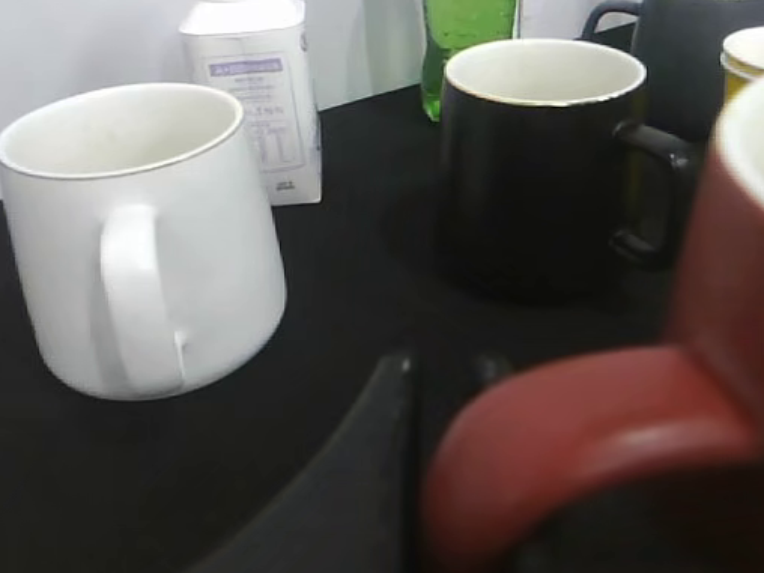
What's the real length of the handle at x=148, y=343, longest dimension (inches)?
about 2.2 inches
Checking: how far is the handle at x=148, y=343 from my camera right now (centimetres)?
about 20.6 centimetres
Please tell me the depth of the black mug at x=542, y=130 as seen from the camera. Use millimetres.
about 271 millimetres
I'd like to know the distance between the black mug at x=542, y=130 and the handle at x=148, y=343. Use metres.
about 0.151 metres
